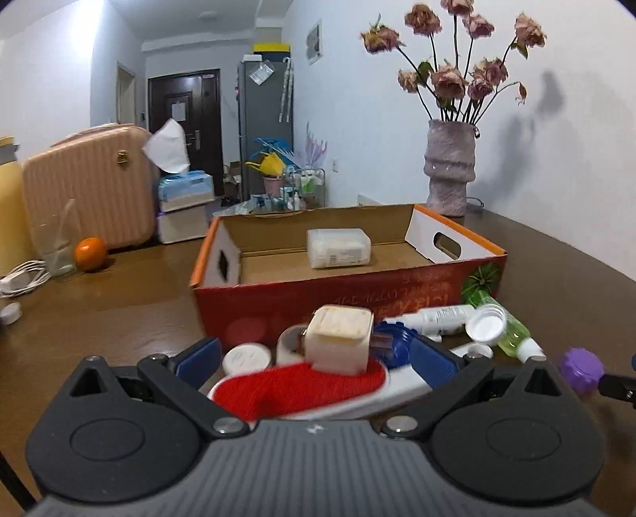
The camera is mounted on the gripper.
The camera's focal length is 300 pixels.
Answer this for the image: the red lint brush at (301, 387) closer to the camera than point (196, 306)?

yes

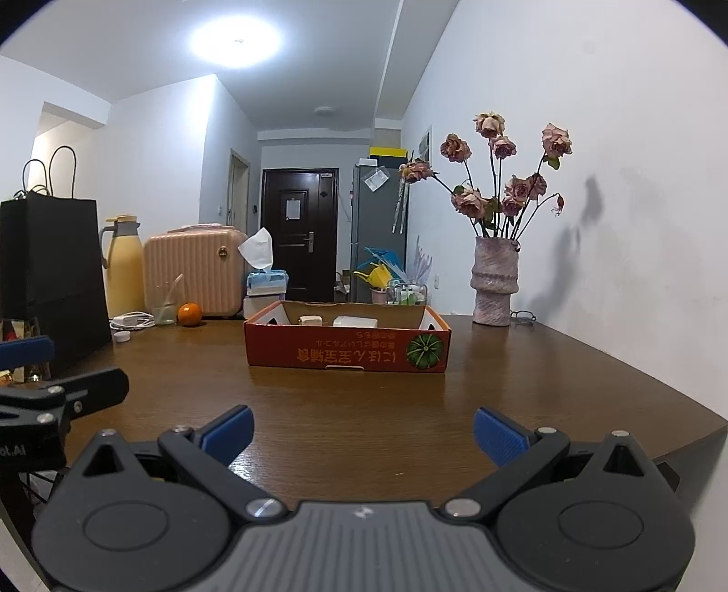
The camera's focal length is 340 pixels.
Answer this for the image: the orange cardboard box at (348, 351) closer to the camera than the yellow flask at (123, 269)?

yes

